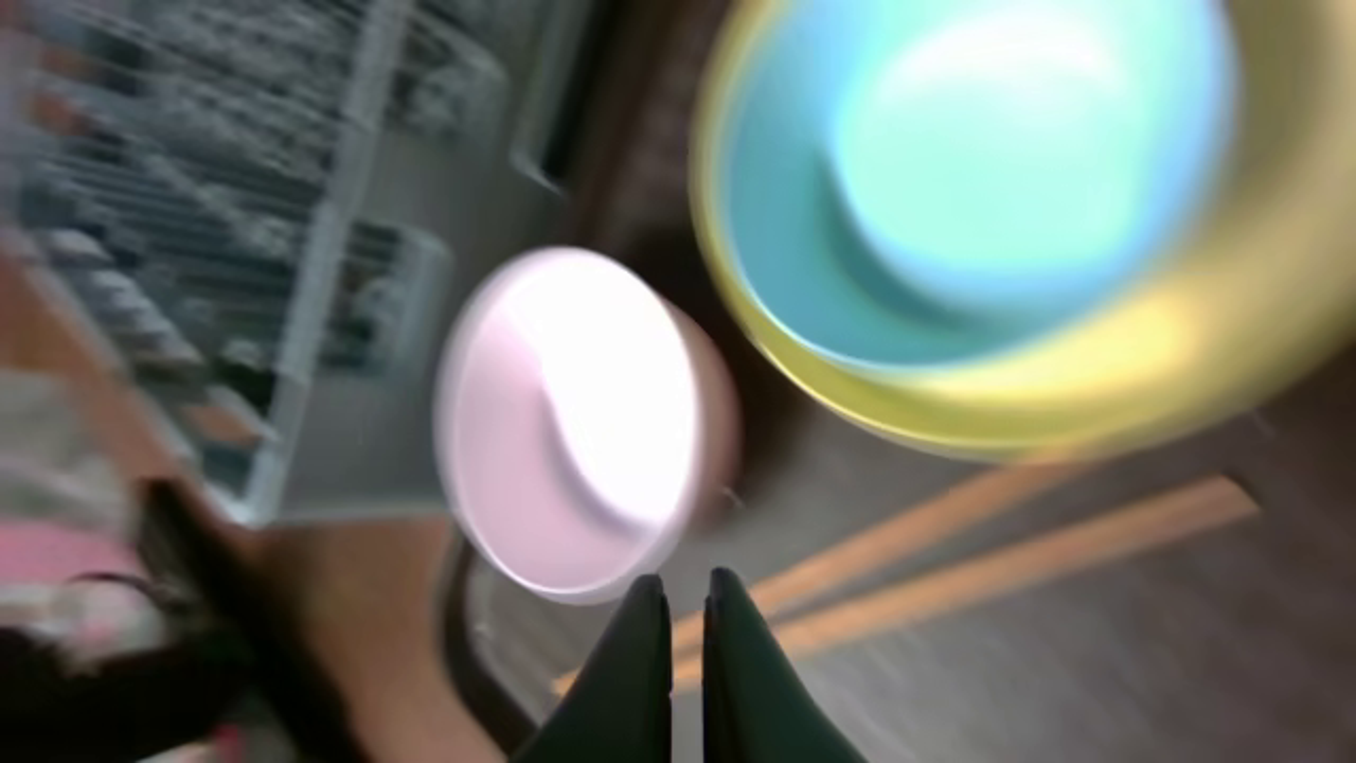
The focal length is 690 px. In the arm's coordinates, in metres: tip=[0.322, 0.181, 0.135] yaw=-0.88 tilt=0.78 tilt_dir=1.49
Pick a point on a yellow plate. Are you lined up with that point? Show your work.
Yellow plate: pixel (1236, 318)
Where the gripper would land if lowered vertically: (935, 527)
Error right in the picture ≈ 0.074 m
Error up in the picture ≈ 0.056 m
Picture right, in the arm's axes = (cos(yaw), sin(yaw)) = (cos(-0.88), sin(-0.88)) = (0.637, -0.771)
Picture up, in the arm's axes = (-sin(yaw), cos(yaw)) = (0.771, 0.637)
Move = error right · picture right + error up · picture up = 0.074 · (0.637, -0.771) + 0.056 · (0.771, 0.637) = (0.090, -0.021) m
Goal = tip + move = (0.322, 0.181) + (0.090, -0.021) = (0.412, 0.160) m
Length of the move = √(0.090² + (-0.021)²) = 0.092 m
Lined up (within 0.02 m)? 0.092 ≥ 0.02, so no
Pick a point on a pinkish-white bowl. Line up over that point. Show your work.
Pinkish-white bowl: pixel (585, 416)
Where the gripper would land if lowered vertically: (935, 527)
Error right in the picture ≈ -0.136 m
Error up in the picture ≈ 0.035 m
Picture right, in the arm's axes = (cos(yaw), sin(yaw)) = (cos(-0.88), sin(-0.88)) = (0.637, -0.771)
Picture up, in the arm's axes = (-sin(yaw), cos(yaw)) = (0.771, 0.637)
Move = error right · picture right + error up · picture up = -0.136 · (0.637, -0.771) + 0.035 · (0.771, 0.637) = (-0.060, 0.127) m
Goal = tip + move = (0.322, 0.181) + (-0.060, 0.127) = (0.262, 0.308) m
Length of the move = √((-0.060)² + 0.127²) = 0.140 m
Lined up already (within 0.02 m)? 0.140 ≥ 0.02, so no
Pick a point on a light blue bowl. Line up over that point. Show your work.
Light blue bowl: pixel (971, 157)
Where the gripper would land if lowered vertically: (935, 527)
Error right in the picture ≈ 0.014 m
Error up in the picture ≈ 0.111 m
Picture right, in the arm's axes = (cos(yaw), sin(yaw)) = (cos(-0.88), sin(-0.88)) = (0.637, -0.771)
Picture up, in the arm's axes = (-sin(yaw), cos(yaw)) = (0.771, 0.637)
Move = error right · picture right + error up · picture up = 0.014 · (0.637, -0.771) + 0.111 · (0.771, 0.637) = (0.094, 0.060) m
Goal = tip + move = (0.322, 0.181) + (0.094, 0.060) = (0.416, 0.241) m
Length of the move = √(0.094² + 0.060²) = 0.112 m
Lined up already (within 0.02 m)? 0.112 ≥ 0.02, so no
